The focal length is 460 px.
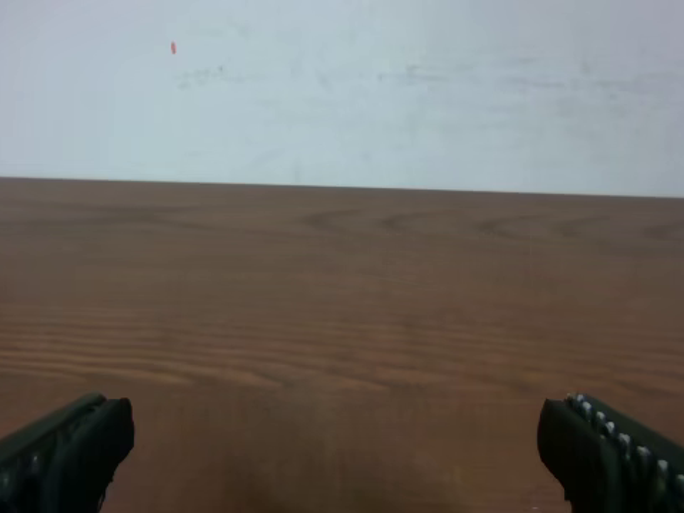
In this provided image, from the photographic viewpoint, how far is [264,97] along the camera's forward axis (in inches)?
21.99

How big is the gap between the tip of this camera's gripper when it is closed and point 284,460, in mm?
198

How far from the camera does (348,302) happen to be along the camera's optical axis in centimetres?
40.1

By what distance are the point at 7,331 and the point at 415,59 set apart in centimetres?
48.4

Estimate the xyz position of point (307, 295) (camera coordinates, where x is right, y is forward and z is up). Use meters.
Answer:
(-0.031, 0.407, -0.034)

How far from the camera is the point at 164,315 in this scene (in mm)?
378

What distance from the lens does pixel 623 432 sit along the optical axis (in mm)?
75

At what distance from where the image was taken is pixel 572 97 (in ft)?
1.832

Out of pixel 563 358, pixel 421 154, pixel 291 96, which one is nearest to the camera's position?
pixel 563 358

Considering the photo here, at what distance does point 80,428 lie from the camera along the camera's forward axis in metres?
0.077

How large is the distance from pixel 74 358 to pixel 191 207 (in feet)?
0.833

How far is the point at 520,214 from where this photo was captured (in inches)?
21.97

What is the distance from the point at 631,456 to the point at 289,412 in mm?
253

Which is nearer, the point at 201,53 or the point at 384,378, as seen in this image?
the point at 384,378

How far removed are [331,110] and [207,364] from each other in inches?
14.04

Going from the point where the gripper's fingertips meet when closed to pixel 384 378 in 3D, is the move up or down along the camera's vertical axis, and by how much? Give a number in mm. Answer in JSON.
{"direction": "down", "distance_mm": 52}

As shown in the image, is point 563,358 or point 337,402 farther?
point 563,358

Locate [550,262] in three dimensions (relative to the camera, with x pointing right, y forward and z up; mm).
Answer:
(211, 467, -7)

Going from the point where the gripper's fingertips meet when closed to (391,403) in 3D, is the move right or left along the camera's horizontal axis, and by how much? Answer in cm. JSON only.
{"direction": "right", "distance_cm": 3.4}

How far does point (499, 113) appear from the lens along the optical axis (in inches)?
22.38

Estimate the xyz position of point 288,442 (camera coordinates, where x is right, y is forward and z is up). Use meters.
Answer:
(-0.033, 0.281, -0.113)

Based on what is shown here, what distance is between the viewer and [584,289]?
43.0 centimetres

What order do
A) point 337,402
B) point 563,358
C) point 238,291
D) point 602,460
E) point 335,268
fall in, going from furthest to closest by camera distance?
point 335,268
point 238,291
point 563,358
point 337,402
point 602,460

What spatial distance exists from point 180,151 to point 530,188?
463mm

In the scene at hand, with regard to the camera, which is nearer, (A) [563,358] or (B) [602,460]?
(B) [602,460]

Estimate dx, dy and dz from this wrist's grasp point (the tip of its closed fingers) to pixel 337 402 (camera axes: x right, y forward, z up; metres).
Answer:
(-0.002, 0.213, -0.064)

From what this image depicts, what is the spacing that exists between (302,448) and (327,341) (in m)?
0.096
